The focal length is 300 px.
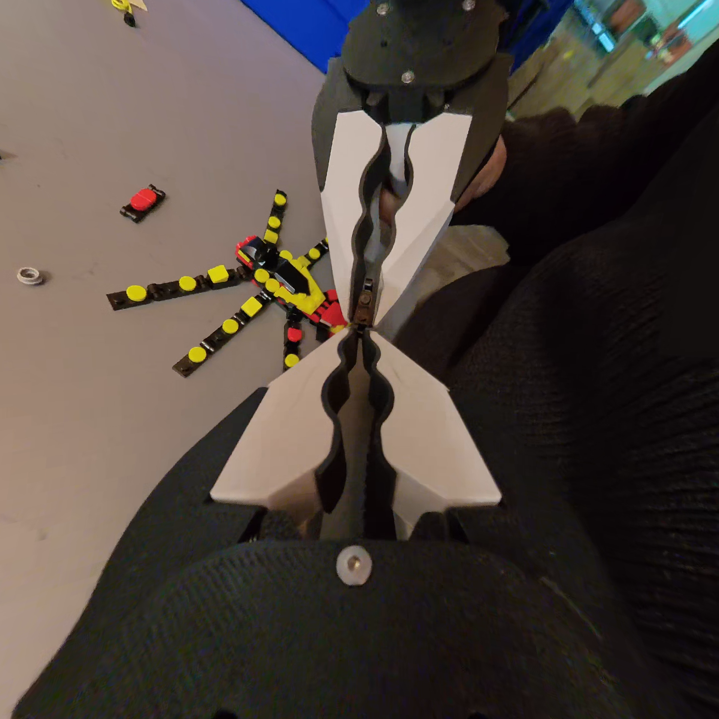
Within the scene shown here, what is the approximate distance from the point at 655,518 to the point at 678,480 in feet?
0.05

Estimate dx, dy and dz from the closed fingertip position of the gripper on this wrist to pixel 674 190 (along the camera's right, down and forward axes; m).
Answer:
(0.175, -0.080, 0.015)

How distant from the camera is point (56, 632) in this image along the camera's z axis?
106mm

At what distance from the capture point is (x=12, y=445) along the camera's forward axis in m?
0.12

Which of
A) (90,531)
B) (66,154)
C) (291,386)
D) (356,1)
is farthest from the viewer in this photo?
(356,1)

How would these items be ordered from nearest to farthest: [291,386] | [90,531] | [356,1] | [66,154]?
[291,386], [90,531], [66,154], [356,1]

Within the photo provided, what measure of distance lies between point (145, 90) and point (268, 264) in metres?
0.16

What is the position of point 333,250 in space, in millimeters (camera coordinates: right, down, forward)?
(-13, -53, 146)

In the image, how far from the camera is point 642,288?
0.14 meters

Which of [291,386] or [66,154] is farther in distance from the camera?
[66,154]

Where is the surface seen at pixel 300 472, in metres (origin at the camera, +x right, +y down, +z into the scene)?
(-0.014, 0.026, 0.069)

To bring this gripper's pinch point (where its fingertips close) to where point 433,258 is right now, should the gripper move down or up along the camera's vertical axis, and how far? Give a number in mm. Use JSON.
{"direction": "up", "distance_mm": 92}

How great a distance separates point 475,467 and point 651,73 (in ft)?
17.50

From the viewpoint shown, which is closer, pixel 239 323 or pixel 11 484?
pixel 11 484

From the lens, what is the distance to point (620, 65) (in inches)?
128.42

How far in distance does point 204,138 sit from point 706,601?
0.34 metres

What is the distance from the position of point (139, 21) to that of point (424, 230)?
0.29 m

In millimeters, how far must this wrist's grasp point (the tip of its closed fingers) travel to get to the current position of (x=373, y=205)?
74

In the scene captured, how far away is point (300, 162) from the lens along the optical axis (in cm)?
26.1

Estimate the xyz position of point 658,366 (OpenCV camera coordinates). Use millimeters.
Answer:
(120, 3, 122)

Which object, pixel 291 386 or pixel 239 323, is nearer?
pixel 291 386

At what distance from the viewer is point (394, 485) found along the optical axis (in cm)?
7.0

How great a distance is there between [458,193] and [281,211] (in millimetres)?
142

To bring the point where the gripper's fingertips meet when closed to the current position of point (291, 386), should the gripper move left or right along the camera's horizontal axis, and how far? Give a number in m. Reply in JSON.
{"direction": "left", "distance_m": 0.022}

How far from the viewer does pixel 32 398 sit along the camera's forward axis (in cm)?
12.4

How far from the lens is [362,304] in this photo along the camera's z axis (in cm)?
14.3

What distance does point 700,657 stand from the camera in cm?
8.6
